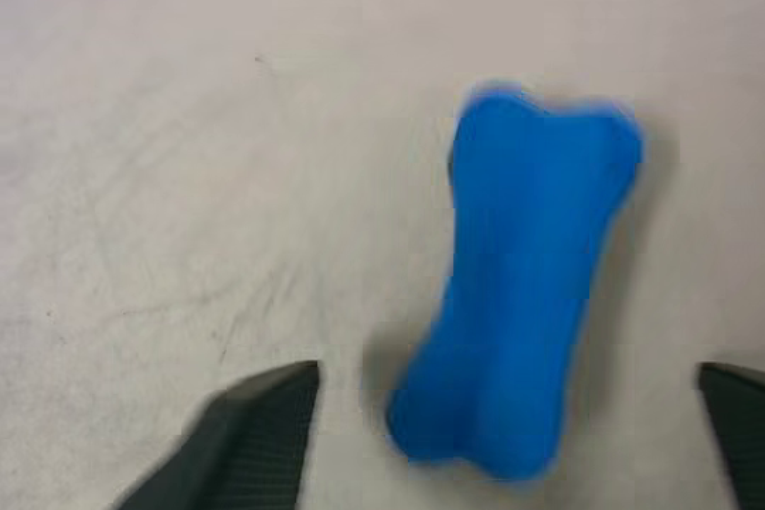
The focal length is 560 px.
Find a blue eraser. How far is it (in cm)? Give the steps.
Position in the image: (543, 176)
Edge pixels: (470, 461), (557, 108)
Apparent size = √((557 − 470)² + (461 − 108)²) = 364 px
Real size ≈ 6.6 cm
Distance from the camera = focal length × real size / apparent size = 560 × 6.6 / 364 = 10.2 cm
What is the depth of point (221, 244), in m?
0.122
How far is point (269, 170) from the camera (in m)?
0.122
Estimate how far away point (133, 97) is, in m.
0.126
